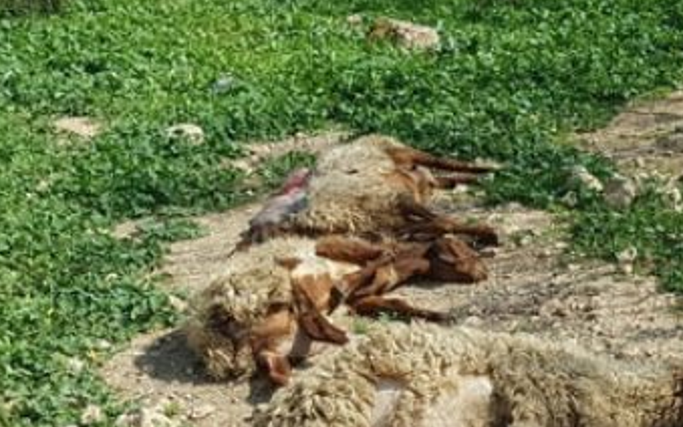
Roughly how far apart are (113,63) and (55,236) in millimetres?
4044

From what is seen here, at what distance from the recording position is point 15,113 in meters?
10.2

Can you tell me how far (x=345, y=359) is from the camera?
501 cm

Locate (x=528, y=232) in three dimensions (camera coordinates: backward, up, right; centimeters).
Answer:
(-724, -11, 111)

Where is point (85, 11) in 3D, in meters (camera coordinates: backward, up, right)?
(-13.57, 2.16, -2.74)

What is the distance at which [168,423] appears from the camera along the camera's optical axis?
17.9 feet

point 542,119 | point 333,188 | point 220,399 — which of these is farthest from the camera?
point 542,119

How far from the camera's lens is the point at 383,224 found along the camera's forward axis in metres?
7.43

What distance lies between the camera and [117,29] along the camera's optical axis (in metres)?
12.7

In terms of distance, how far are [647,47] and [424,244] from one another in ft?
14.2

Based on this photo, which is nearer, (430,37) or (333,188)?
(333,188)

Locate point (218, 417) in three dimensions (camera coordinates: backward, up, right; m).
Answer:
(-5.70, -0.95, -0.57)

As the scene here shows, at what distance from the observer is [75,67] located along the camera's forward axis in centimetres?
1137

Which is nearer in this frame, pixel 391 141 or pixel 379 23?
pixel 391 141

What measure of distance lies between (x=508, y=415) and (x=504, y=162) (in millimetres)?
3783

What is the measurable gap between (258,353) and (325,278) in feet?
2.43

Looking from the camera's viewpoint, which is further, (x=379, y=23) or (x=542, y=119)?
(x=379, y=23)

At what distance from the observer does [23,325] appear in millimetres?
6390

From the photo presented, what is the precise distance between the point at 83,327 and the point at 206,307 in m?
0.76

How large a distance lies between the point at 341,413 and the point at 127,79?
6757 mm

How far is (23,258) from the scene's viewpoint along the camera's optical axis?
7310 mm

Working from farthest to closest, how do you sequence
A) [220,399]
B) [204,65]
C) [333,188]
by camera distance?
[204,65]
[333,188]
[220,399]

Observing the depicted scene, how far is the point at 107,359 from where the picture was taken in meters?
6.19
